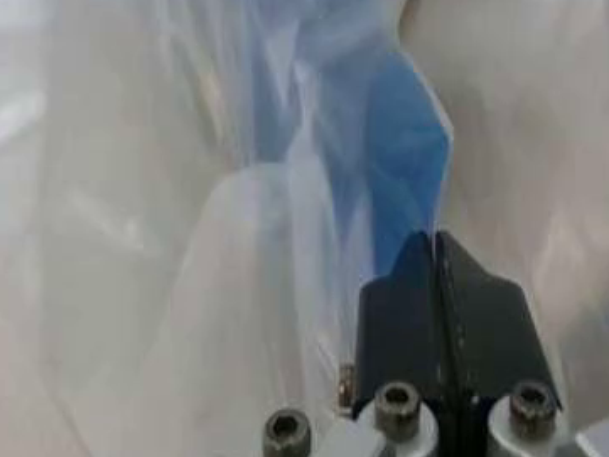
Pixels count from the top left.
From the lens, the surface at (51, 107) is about 26.1 cm away.
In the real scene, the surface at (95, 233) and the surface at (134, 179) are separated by 2.8 cm, point to point.
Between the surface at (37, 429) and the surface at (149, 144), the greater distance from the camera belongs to the surface at (37, 429).
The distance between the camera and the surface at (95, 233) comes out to 28.3 cm.
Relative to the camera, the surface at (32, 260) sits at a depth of 28.5 cm.
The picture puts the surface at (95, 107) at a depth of 26.6 cm.
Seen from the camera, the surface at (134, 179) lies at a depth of 27.9 cm.
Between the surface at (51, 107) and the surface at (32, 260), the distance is 6.1 cm.
